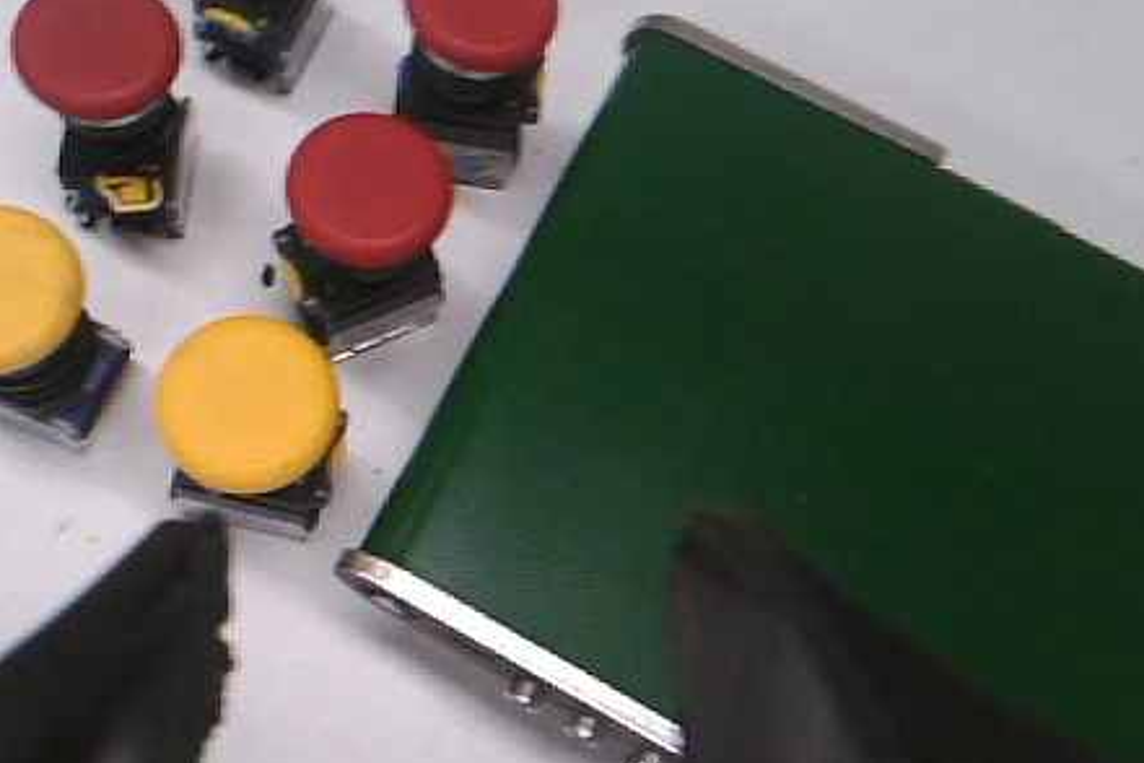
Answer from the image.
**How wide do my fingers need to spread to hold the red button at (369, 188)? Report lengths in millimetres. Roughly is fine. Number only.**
37

